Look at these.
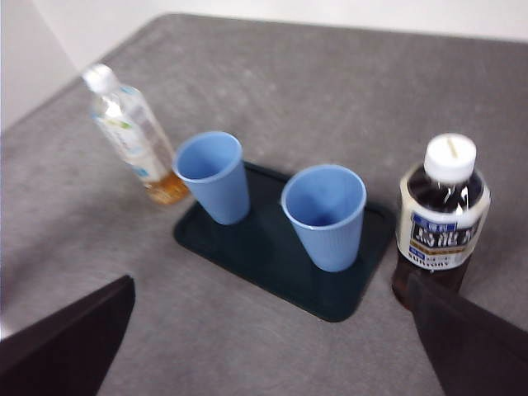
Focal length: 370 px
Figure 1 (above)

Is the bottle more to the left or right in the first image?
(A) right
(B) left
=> (B) left
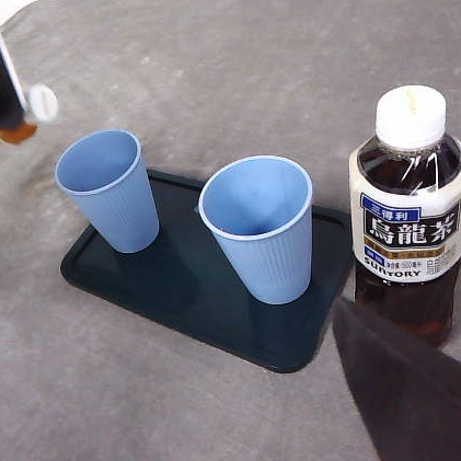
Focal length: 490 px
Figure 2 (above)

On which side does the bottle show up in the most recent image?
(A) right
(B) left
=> (A) right
